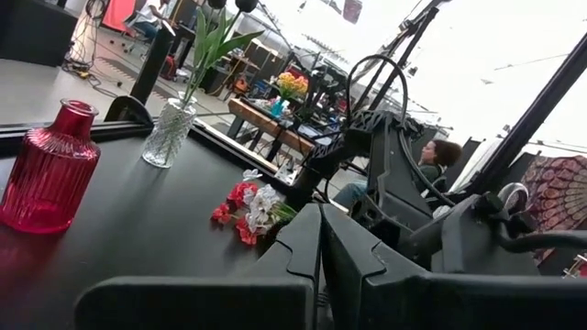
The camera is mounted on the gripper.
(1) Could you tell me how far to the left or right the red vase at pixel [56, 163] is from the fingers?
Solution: 0.229 metres to the left.
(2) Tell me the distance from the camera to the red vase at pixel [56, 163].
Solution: 0.268 metres.
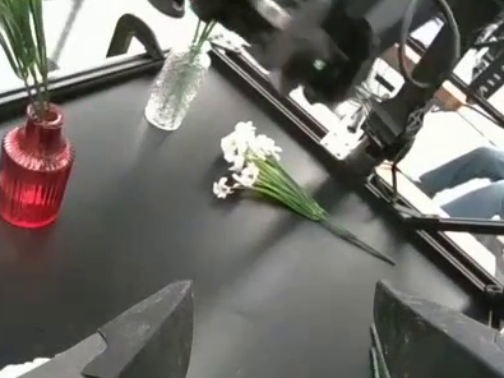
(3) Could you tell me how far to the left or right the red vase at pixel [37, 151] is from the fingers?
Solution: 0.199 metres to the left.
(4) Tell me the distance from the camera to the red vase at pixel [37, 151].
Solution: 0.360 metres.
